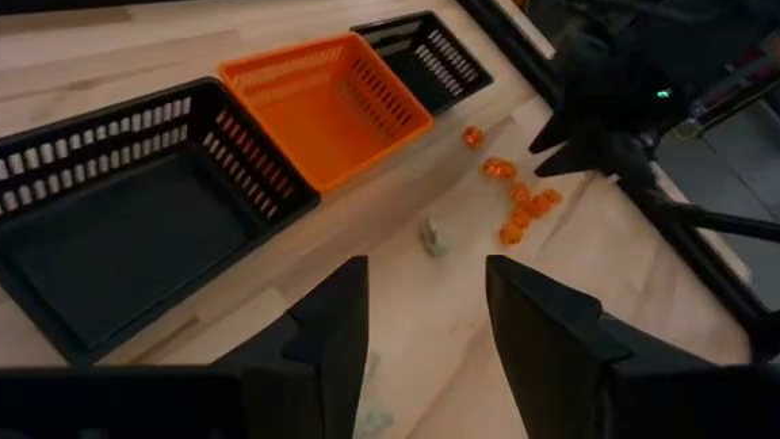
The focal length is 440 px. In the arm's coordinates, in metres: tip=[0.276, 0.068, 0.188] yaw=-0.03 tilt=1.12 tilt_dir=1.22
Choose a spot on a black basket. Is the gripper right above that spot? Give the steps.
Black basket: pixel (122, 209)
Where the gripper would land: (219, 423)
Offset right in the picture ≈ -0.087 m
Offset up in the picture ≈ 0.109 m
Picture right, in the arm's axes = (cos(yaw), sin(yaw)) = (cos(-0.03), sin(-0.03)) = (1.000, -0.030)
Picture up, in the arm's axes = (-sin(yaw), cos(yaw)) = (0.030, 1.000)
Move = offset right * picture right + offset up * picture up = -0.087 * (1.000, -0.030) + 0.109 * (0.030, 1.000) = (-0.084, 0.112) m
Goal = tip + move = (0.276, 0.068) + (-0.084, 0.112) = (0.192, 0.180) m
Distance to move = sqrt((-0.084)^2 + 0.112^2) = 0.140 m
Lined up (within 0.02 m)? 0.140 >= 0.02, so no
